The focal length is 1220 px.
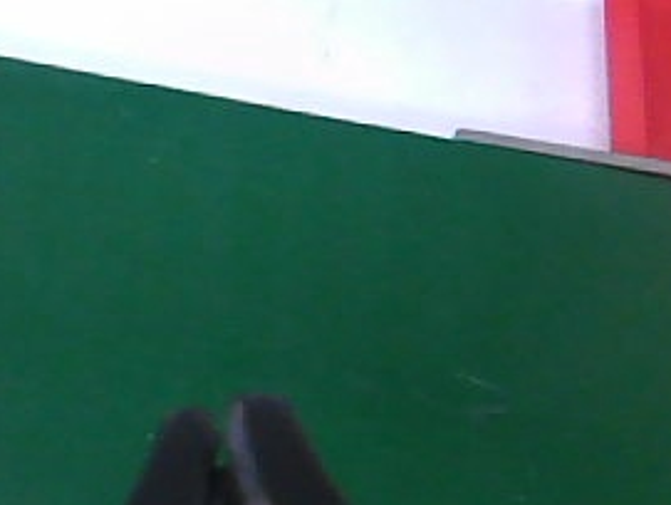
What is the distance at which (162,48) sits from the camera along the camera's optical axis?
1.537 feet

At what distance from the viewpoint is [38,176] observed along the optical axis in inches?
13.31

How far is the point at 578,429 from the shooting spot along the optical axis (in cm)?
32.4

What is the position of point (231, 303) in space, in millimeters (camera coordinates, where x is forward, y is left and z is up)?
(327, 28, -14)

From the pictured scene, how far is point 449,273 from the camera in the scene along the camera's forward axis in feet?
1.128

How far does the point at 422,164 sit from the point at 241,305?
74 millimetres

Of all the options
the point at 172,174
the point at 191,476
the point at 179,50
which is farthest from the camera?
the point at 179,50

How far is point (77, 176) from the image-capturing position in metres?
0.340

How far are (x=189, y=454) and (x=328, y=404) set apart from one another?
0.710ft

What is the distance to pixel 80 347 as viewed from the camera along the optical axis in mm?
312

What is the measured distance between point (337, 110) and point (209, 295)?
0.514 feet

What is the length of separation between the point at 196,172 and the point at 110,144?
0.027 metres

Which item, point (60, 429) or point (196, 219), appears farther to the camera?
point (196, 219)

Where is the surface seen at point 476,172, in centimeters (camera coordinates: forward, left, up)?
(36.5, -4.1, 2.4)

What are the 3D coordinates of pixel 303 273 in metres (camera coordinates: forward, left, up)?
(0.336, 0.009, -0.006)

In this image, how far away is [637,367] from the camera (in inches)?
13.28

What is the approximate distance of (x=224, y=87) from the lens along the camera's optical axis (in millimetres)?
462

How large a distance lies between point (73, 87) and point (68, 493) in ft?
0.414

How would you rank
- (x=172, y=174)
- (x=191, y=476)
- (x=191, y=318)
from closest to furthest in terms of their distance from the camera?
(x=191, y=476) → (x=191, y=318) → (x=172, y=174)

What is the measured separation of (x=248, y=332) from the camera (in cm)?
32.3

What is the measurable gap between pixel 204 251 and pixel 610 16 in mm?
215

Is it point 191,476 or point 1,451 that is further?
point 1,451
